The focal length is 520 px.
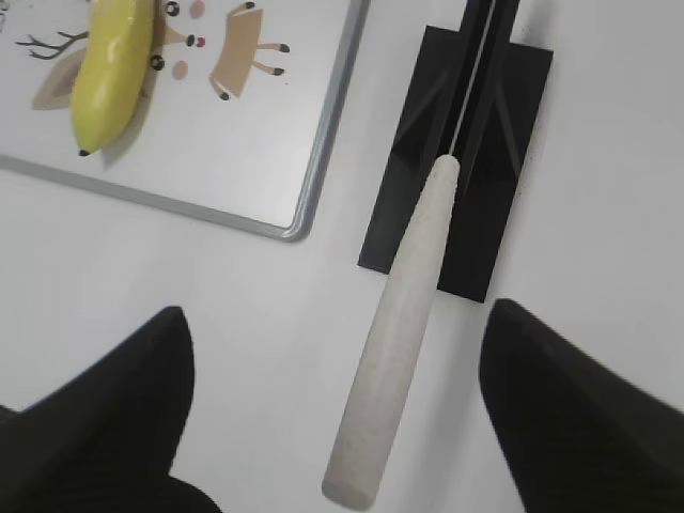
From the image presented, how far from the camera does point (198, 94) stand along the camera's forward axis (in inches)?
13.55

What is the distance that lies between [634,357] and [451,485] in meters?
0.13

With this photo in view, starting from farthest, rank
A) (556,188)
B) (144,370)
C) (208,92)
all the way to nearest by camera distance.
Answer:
(208,92) → (556,188) → (144,370)

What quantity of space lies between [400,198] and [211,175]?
0.12m

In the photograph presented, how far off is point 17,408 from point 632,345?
1.269 feet

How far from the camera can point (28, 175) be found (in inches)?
14.37

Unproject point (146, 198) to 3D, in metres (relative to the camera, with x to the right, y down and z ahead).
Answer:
(-0.130, -0.025, 0.346)

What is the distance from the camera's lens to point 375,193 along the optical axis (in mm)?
327

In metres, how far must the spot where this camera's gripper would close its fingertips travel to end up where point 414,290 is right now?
0.06

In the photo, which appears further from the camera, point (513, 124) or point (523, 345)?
point (513, 124)

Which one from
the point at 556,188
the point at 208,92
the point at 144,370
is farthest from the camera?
the point at 208,92

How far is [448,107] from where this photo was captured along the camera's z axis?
197 mm

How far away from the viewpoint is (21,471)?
62 mm

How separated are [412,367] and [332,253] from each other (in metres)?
0.16

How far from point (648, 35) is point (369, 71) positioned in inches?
6.49

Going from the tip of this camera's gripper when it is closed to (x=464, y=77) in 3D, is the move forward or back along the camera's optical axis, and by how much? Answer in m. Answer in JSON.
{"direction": "forward", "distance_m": 0.077}

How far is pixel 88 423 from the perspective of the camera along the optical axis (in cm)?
7.5

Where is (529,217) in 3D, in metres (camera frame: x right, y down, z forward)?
(0.110, -0.011, 0.312)

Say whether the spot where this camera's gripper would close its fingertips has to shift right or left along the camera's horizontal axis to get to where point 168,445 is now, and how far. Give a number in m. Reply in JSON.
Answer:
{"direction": "left", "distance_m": 0.034}

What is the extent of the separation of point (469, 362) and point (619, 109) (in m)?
0.17

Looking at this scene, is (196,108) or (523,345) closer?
(523,345)

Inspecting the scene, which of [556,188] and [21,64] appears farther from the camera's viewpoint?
[21,64]

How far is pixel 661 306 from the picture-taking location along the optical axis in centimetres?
29.8

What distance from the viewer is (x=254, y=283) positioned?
0.33 metres

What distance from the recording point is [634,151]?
1.006ft

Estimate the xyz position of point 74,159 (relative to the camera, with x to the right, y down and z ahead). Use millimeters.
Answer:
(-182, -52, 356)

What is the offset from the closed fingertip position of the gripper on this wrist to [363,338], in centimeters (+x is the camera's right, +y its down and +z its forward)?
(1.3, 3.7, 19.9)
